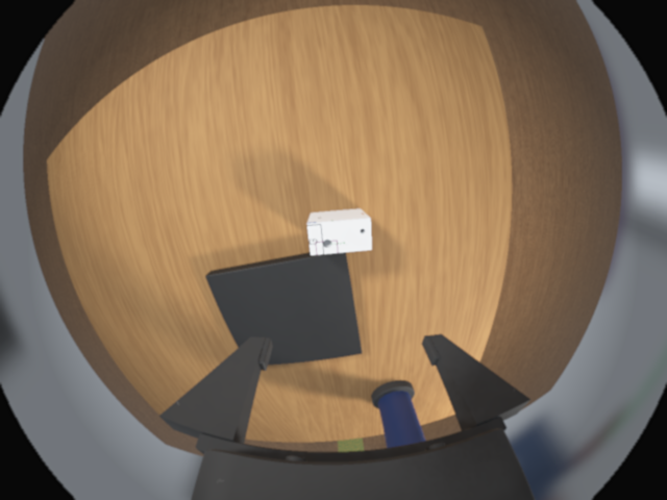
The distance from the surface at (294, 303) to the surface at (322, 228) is 122 mm.
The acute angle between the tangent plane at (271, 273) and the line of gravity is 90 degrees.
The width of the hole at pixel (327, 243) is 9 mm.
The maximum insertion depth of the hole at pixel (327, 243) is 9 mm.
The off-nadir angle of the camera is 19 degrees.
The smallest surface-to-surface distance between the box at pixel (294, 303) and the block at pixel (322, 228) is 13 mm.
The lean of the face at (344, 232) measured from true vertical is 90 degrees.
